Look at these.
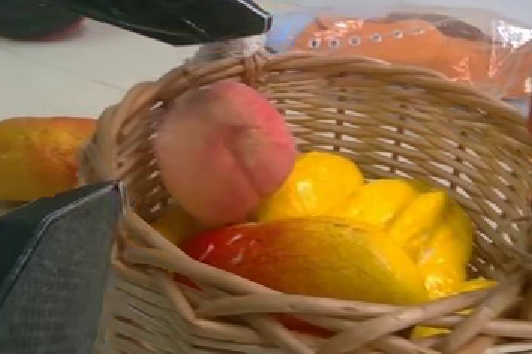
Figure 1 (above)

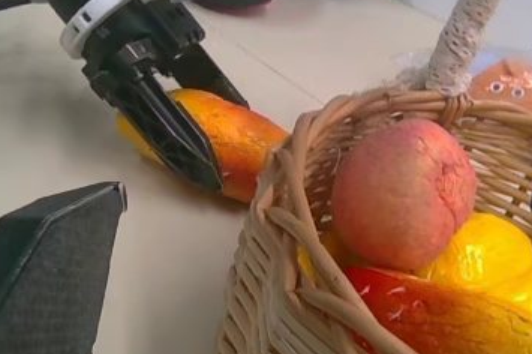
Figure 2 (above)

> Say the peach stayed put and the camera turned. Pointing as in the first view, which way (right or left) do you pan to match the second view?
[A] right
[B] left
B
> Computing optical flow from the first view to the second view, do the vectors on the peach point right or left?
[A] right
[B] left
A
